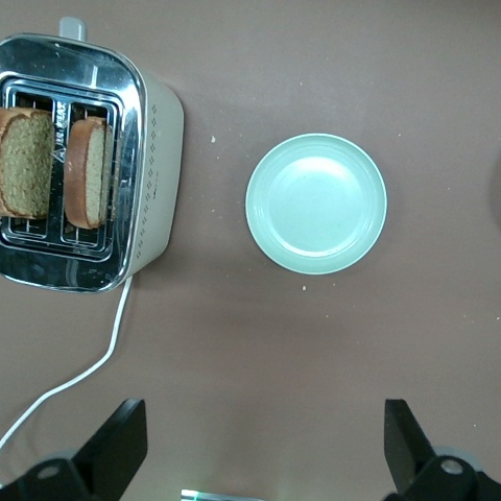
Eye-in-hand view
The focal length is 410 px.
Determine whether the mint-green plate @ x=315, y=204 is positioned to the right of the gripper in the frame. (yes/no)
yes
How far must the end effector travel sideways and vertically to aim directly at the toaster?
0.137 metres to the left, 0.176 metres up
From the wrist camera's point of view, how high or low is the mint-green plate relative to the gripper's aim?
0.098 metres up
